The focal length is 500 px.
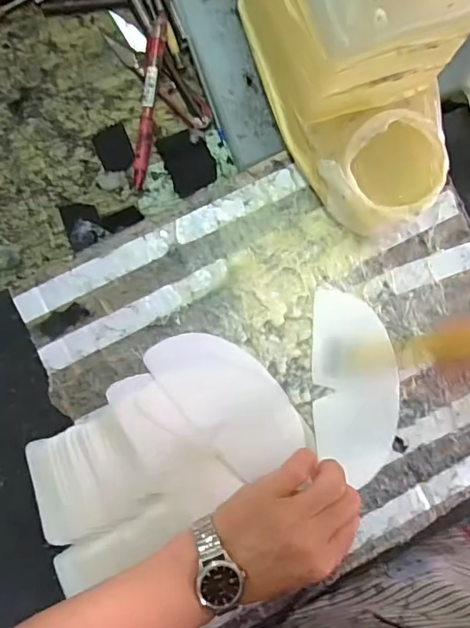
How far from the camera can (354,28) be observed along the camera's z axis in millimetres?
271

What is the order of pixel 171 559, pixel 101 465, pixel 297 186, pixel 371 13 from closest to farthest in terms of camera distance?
pixel 371 13 < pixel 171 559 < pixel 101 465 < pixel 297 186

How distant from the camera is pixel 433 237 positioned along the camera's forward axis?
39.2cm

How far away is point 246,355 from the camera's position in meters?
0.371

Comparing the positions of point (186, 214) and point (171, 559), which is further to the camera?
point (186, 214)

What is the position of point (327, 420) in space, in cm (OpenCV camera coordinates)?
(7.0, 8.1, 37.6)

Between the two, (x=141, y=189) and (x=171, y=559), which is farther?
(x=141, y=189)

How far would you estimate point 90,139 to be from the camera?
1.348 feet

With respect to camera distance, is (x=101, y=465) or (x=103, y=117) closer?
(x=101, y=465)

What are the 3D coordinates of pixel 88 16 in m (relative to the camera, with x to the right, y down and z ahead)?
(-0.122, -0.248, 0.416)

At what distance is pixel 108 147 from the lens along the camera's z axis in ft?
1.347

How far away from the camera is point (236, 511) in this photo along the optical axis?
12.58 inches

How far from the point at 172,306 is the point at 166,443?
100mm

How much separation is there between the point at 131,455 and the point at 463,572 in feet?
0.852

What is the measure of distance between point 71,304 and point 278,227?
0.165m

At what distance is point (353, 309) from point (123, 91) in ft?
0.852

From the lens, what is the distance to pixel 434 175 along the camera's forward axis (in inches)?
13.78

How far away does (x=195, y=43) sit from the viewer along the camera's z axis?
1.311ft

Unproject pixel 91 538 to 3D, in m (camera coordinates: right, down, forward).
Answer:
(-0.101, 0.157, 0.350)

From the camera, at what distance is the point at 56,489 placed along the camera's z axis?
13.65 inches

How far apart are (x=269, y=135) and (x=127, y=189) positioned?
0.405 ft

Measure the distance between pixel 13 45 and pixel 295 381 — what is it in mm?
356

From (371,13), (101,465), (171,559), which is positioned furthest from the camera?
(101,465)
